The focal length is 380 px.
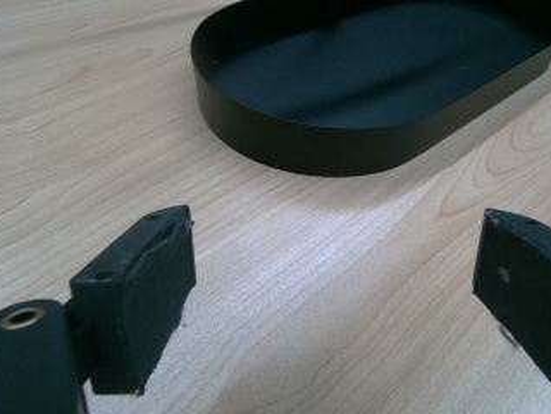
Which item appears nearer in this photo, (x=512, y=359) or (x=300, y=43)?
(x=512, y=359)

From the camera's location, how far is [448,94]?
0.240 metres

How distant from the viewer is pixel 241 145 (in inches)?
7.56

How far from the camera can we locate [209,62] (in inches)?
9.26

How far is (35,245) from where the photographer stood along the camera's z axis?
6.30 inches

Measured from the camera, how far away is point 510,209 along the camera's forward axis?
0.175 meters

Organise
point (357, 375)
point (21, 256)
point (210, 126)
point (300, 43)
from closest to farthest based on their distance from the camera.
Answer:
point (357, 375)
point (21, 256)
point (210, 126)
point (300, 43)

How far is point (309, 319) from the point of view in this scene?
139mm

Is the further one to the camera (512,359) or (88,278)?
(512,359)

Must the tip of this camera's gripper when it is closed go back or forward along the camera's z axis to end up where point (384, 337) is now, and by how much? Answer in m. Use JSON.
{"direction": "forward", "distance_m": 0.022}

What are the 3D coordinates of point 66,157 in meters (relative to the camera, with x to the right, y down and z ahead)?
(-0.106, -0.025, 0.195)

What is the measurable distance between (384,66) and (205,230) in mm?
180

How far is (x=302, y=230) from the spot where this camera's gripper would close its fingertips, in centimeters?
5.4

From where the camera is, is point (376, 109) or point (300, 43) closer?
point (376, 109)

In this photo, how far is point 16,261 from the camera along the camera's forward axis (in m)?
0.155

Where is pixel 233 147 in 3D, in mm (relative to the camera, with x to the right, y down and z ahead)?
(-22, -31, 198)

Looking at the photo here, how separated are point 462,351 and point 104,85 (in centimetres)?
24.0

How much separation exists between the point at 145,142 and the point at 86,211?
50 mm

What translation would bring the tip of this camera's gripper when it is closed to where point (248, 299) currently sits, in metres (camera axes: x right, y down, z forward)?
(-0.027, 0.028, 0.032)

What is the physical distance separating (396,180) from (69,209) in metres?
0.155

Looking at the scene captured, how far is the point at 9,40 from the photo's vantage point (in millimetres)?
273

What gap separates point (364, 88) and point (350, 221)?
0.112 metres

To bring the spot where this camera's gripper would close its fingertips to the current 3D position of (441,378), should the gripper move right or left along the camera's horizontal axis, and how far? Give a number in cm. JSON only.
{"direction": "right", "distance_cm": 4.1}

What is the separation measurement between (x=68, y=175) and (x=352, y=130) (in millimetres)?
138

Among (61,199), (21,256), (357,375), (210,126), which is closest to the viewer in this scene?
(357,375)

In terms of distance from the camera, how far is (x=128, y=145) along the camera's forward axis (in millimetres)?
201

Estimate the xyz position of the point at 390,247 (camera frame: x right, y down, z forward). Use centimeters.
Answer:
(5.0, 1.8, 16.0)
